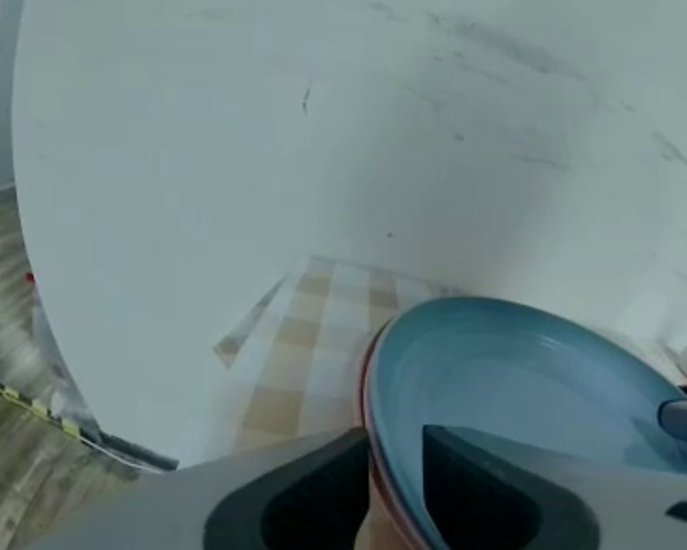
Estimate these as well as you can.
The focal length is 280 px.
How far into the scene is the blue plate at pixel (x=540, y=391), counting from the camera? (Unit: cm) Around 15.2 centimetres.
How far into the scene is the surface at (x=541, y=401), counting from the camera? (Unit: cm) Around 14.7 centimetres.
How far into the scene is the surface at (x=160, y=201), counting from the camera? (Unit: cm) Around 33.4 centimetres.
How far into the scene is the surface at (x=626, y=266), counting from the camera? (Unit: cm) Around 28.5 centimetres.
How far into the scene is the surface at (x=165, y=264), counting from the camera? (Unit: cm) Around 37.2 centimetres.
